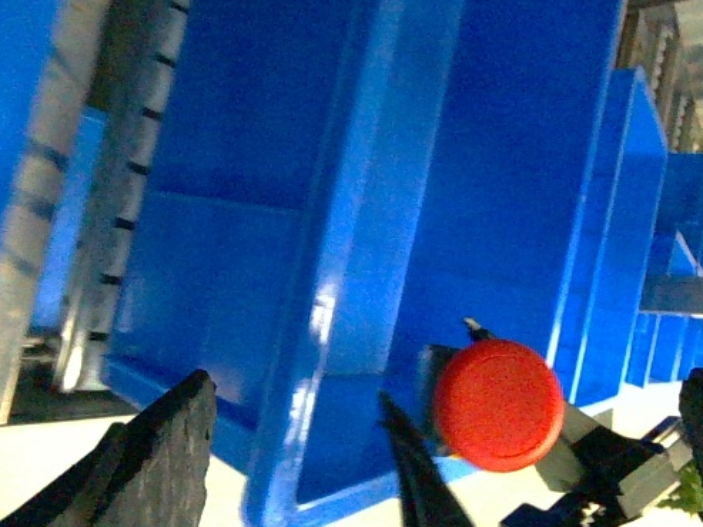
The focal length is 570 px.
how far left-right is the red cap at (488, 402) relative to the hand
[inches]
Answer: 1.1 inches to the right, more or less.
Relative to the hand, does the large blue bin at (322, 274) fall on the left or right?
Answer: Left for the large blue bin at (322, 274).
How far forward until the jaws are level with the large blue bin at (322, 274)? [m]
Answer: Around 0.131 meters to go.
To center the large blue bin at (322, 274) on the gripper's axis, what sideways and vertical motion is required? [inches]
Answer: Shift 1.4 inches to the left and 2.2 inches down.
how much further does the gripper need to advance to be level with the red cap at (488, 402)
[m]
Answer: Estimated 0.081 meters.
